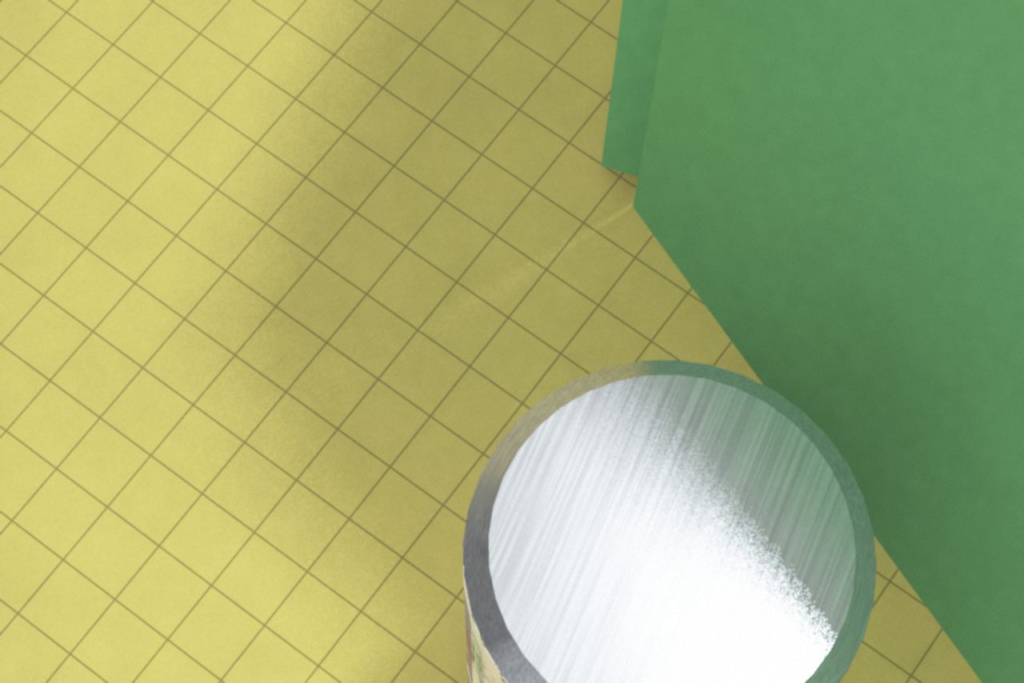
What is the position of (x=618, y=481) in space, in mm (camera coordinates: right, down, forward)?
(17, 22, 309)

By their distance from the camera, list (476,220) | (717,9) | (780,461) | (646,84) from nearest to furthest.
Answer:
(780,461) < (717,9) < (646,84) < (476,220)

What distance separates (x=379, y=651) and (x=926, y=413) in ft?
0.433

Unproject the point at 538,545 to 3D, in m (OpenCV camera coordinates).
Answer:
(0.004, 0.032, 0.305)

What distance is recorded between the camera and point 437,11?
18.78 inches

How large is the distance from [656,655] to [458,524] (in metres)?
0.137

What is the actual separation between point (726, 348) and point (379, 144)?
0.316 feet

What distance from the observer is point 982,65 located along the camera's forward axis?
0.278 meters

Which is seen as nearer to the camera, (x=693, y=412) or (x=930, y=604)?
(x=693, y=412)

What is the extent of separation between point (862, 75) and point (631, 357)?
14.3 cm

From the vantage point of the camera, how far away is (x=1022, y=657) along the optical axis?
390 mm

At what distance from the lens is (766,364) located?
1.426ft

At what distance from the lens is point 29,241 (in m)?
0.454

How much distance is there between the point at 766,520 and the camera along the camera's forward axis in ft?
1.006

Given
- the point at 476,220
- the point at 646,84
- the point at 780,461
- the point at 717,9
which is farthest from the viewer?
the point at 476,220

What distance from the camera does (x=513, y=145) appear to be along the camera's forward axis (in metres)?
0.465

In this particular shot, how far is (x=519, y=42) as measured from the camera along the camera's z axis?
0.474m

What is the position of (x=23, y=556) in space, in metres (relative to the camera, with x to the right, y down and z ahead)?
(-0.108, 0.047, 0.428)

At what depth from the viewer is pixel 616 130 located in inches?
17.34

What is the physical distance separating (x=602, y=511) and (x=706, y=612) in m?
0.023

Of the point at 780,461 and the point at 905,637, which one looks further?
the point at 905,637

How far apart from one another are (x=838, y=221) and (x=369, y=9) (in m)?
0.166
